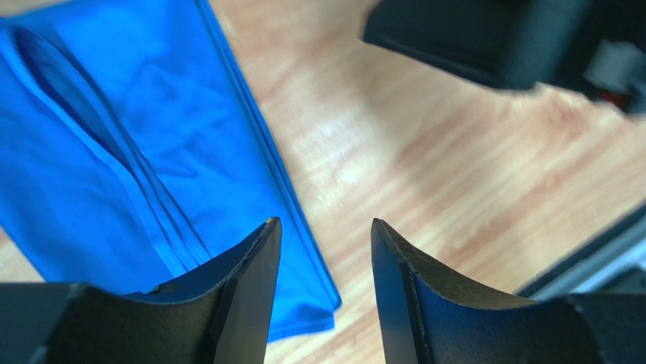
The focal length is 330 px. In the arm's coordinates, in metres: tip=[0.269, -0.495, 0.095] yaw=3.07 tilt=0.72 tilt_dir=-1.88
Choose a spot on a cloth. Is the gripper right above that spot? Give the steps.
Cloth: at (144, 180)
Where the gripper would land: (302, 191)
Error right in the picture: about -0.101 m
Error up in the picture: about 0.011 m
Picture right, in the arm's axes = (cos(yaw), sin(yaw)) = (cos(3.07), sin(3.07)) = (-0.997, 0.072)
Picture up, in the arm's axes = (-sin(yaw), cos(yaw)) = (-0.072, -0.997)
Move = error right * picture right + error up * picture up = -0.101 * (-0.997, 0.072) + 0.011 * (-0.072, -0.997) = (0.100, -0.018) m
Target = tip + move = (0.269, -0.495) + (0.100, -0.018) = (0.369, -0.513) m
Distance to move = sqrt(0.100^2 + (-0.018)^2) = 0.102 m
Lined up (within 0.02 m)? 0.102 >= 0.02, so no
